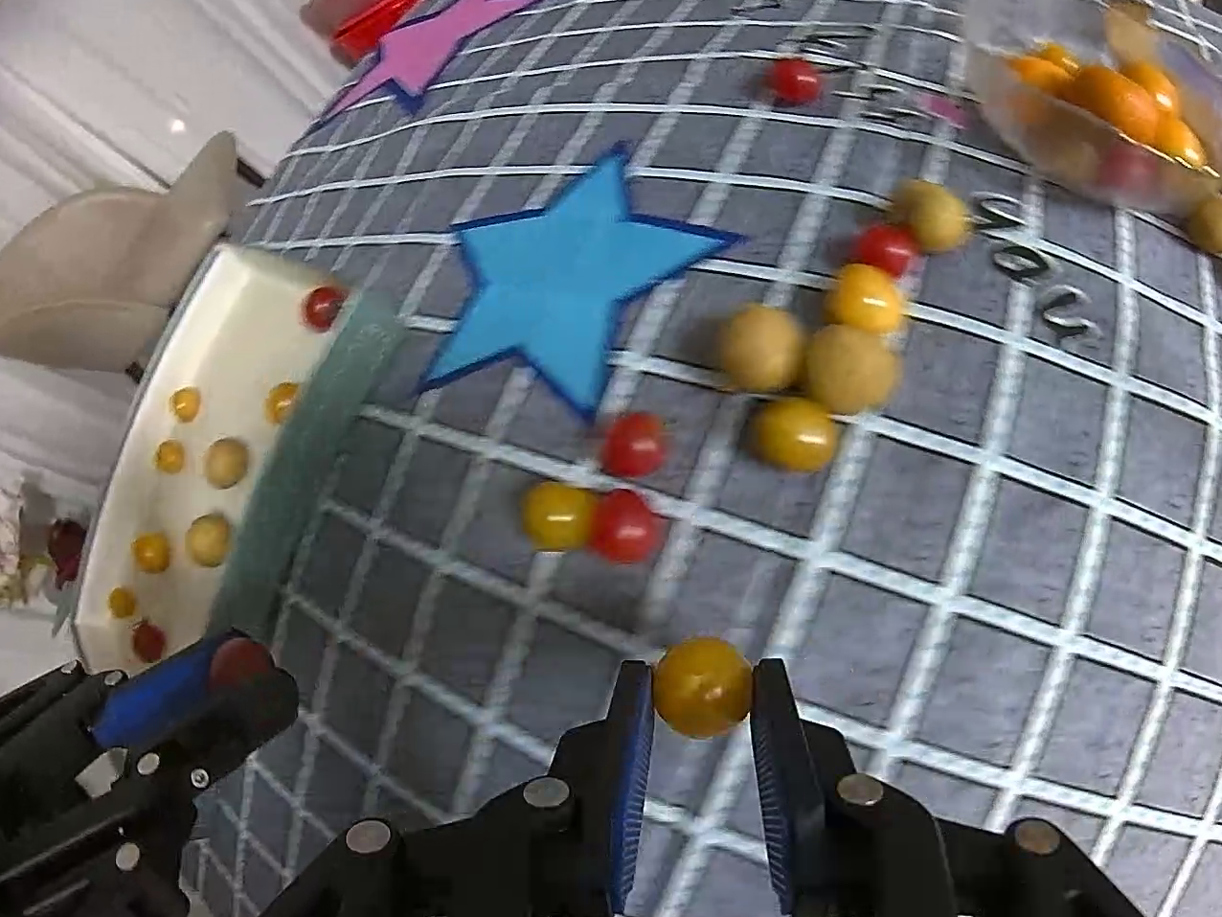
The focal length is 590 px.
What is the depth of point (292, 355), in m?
0.238
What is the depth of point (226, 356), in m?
0.259
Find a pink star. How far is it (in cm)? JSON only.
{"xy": [412, 69], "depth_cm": 29.0}
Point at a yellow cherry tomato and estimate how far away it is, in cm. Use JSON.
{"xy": [704, 683], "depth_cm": 11.6}
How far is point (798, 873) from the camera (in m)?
0.068
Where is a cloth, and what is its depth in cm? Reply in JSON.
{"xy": [1060, 584], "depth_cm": 14.5}
